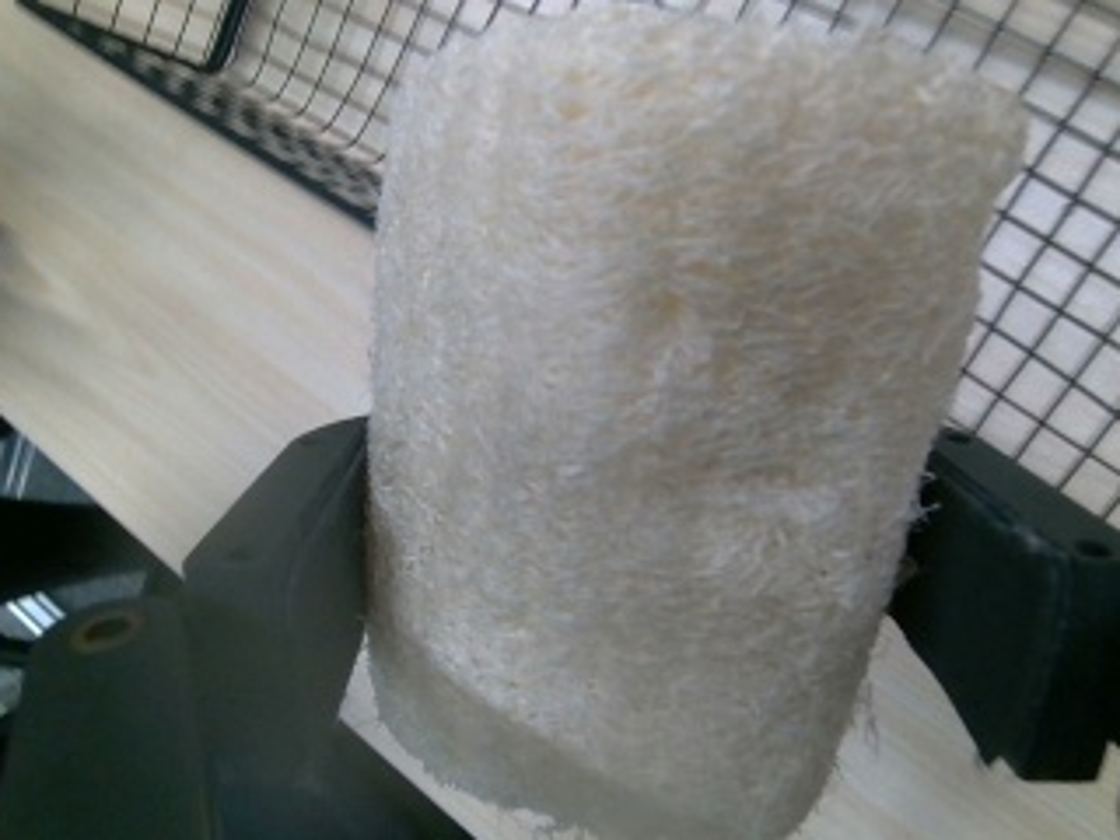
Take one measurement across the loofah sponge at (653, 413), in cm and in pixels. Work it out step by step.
Real span ≈ 5.2 cm
Edge pixels: (378, 336), (913, 487)
Span in the image = √((913 - 378)² + (487 - 336)²) = 556 px
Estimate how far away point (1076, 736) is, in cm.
7.1
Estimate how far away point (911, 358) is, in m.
0.06
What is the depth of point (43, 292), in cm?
34.2
